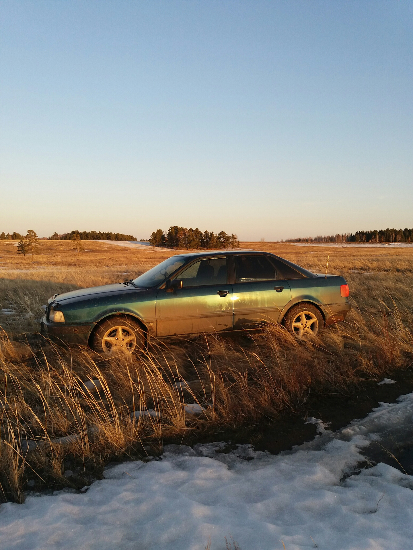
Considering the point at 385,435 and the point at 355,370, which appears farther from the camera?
the point at 355,370

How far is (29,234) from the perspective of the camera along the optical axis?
4172 centimetres

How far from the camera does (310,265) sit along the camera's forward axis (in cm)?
1980

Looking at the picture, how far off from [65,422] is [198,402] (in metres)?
1.18

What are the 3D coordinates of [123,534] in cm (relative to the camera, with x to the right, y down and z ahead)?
(-44, 139, 179)

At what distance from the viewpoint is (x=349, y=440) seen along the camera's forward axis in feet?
8.98

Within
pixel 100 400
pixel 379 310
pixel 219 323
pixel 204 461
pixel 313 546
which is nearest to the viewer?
pixel 313 546

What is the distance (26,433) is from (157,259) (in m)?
31.9

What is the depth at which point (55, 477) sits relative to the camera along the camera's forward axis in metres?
2.30

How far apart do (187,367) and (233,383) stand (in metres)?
1.04

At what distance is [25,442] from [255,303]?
3.44m

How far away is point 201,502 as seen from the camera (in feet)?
6.72

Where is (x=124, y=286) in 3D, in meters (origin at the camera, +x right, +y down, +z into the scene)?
(-1.32, 0.18, 5.43)

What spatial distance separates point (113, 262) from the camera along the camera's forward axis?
30.8m

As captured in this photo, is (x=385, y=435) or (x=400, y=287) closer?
(x=385, y=435)

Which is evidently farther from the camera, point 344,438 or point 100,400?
point 100,400

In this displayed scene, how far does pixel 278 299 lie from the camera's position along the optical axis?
526 centimetres

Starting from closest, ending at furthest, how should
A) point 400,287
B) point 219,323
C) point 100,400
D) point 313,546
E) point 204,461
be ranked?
point 313,546, point 204,461, point 100,400, point 219,323, point 400,287

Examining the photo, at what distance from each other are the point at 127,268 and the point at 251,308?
54.7ft

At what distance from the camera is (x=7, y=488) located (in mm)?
2201

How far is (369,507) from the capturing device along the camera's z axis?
196 centimetres

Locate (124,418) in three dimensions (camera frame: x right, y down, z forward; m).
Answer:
(-0.74, 1.30, 3.05)

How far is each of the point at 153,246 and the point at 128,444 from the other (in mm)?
75378
